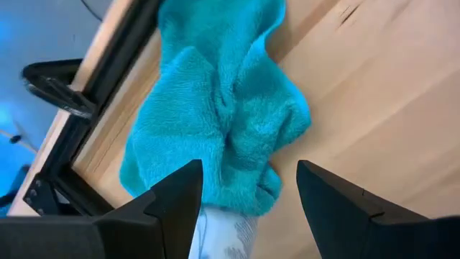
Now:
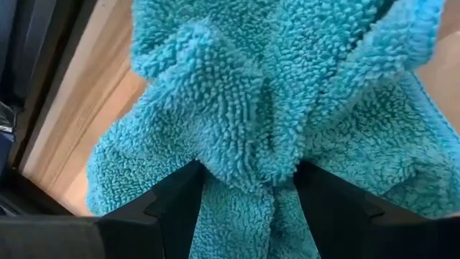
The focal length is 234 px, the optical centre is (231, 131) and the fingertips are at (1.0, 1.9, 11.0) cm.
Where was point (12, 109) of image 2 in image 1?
[91, 106]
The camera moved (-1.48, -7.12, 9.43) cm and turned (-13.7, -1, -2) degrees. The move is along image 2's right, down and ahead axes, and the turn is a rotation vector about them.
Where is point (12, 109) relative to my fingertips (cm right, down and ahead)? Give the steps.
In image 1: (91, 106)
Lens distortion: small
With the camera's turn undone = (91, 106) rotated by (13.7, 1, 2) degrees = (90, 42)
Disparity in x = 90 − 12 = 78 px
Pixels from centre = 90 − 231 = -141 px
Depth = (focal length × move right − pixels from centre × move ahead) / disparity = (234 × (-1.48) − (-141) × 9.43) / 78 = (-346.32 − (-1329.63)) / 78 = 983.31 / 78 = 12.6 cm
Right of the camera ≈ -12.0 cm
Down from the camera ≈ -1.2 cm
From the fingertips = (right, down, depth) − fingertips = (-12.0, -1.2, 12.6) − (1.0, 1.9, 11.0) = (-13.0, -3.1, 1.6) cm
Is that point where the fingertips would close? no
